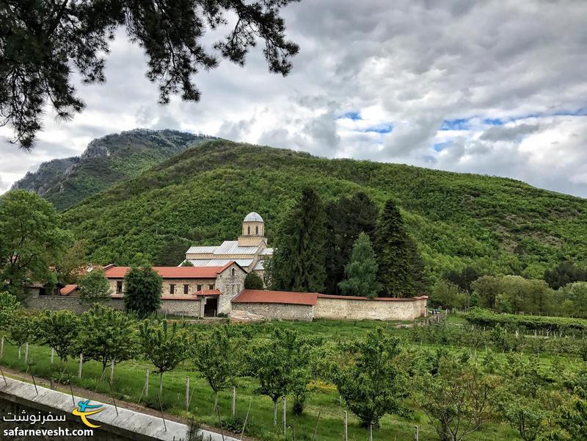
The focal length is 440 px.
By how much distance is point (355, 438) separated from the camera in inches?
461

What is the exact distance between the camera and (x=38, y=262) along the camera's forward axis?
30938 millimetres

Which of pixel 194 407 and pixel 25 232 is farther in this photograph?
pixel 25 232

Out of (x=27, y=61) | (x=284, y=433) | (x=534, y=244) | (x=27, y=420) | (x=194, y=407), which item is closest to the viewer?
(x=27, y=61)

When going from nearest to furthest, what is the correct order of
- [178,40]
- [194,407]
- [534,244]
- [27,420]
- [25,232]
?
[178,40]
[27,420]
[194,407]
[25,232]
[534,244]

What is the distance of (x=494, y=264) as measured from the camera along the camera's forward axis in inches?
2670

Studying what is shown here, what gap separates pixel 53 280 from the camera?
32594mm

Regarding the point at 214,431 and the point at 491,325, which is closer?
the point at 214,431

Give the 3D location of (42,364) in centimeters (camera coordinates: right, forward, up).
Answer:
(-987, 1712, -563)

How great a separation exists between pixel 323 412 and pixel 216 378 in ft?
12.9

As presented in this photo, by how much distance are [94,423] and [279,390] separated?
577 centimetres

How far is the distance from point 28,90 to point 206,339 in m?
11.0

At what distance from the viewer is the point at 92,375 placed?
53.6 feet

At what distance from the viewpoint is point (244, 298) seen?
36594 mm

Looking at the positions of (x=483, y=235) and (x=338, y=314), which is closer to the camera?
(x=338, y=314)

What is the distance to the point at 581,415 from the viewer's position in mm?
7586

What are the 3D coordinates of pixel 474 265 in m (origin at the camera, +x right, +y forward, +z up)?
(26.90, 64.88, -6.71)

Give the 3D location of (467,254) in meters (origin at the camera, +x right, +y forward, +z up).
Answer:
(28.79, 72.38, -5.66)

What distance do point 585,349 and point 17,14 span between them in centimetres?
3144

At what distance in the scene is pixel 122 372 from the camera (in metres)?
17.4

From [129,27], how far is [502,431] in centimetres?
1499

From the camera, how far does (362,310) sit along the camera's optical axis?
36.6 m

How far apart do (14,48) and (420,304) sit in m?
40.6
